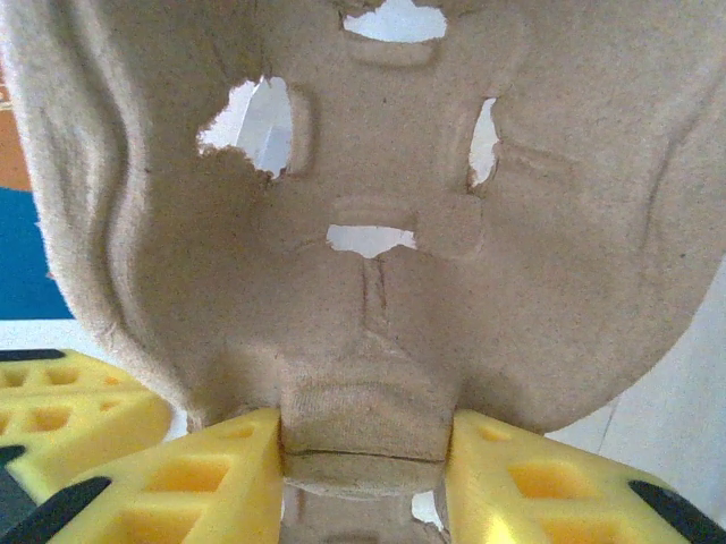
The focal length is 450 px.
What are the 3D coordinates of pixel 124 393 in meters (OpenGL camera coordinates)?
(-0.070, -0.036, -0.131)

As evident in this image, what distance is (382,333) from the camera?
0.285 ft

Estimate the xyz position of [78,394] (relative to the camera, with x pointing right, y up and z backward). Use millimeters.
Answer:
(-82, -36, -128)

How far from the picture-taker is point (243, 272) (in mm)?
95

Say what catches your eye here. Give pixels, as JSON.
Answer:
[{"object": "brown pulp cup carrier", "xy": [374, 170]}]

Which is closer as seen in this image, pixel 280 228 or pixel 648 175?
pixel 648 175

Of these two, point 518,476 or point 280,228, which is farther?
point 280,228

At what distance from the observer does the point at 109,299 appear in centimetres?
7.3

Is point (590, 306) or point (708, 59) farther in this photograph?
point (590, 306)

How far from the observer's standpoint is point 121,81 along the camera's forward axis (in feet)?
0.21

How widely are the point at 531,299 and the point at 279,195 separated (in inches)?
2.32

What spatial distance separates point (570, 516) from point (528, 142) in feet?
0.21

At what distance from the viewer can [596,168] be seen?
82 millimetres

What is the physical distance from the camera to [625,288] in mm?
84

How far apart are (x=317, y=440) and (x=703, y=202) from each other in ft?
0.26

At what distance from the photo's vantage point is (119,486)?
0.06m

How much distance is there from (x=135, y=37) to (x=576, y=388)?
96 millimetres

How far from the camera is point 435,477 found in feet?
0.29
